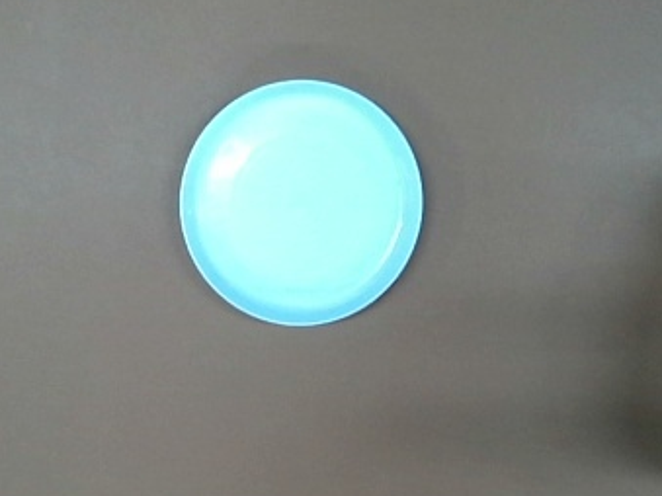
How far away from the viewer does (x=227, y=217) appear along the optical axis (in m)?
0.599

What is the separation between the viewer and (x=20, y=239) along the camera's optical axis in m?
0.602

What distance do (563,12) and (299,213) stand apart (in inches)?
9.67

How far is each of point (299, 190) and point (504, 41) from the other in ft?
0.620

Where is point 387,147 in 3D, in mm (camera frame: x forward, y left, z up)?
(593, -42, 74)

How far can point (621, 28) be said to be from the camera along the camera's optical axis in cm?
60.3

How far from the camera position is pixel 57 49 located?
596 mm

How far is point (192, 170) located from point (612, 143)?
0.321 metres

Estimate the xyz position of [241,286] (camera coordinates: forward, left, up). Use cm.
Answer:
(60.0, 7.2, -3.1)

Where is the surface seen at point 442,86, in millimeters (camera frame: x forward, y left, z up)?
(603, -83, 121)

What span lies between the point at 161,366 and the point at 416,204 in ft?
0.795

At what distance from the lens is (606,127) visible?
0.607 m

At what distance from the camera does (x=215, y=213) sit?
1.959 feet

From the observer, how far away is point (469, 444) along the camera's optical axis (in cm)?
61.7

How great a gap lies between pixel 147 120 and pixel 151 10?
0.082m

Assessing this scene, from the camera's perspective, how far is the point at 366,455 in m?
0.616

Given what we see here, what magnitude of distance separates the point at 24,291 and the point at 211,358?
16.4 centimetres

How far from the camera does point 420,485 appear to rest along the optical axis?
0.618m
